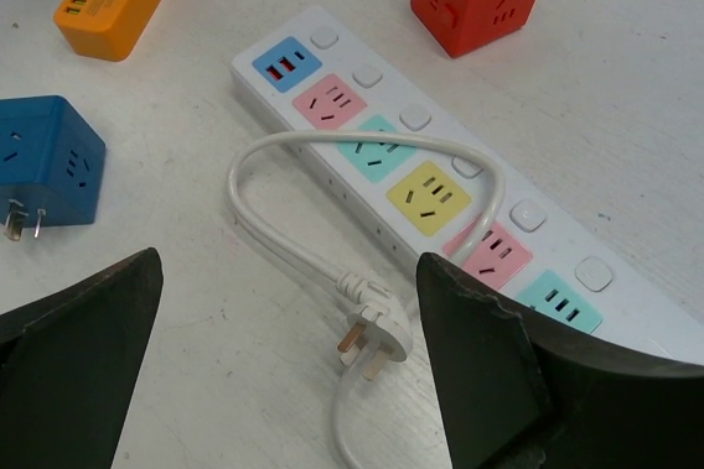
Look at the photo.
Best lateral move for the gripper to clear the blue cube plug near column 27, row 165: right.
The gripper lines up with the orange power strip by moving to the left.
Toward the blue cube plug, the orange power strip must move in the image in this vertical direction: down.
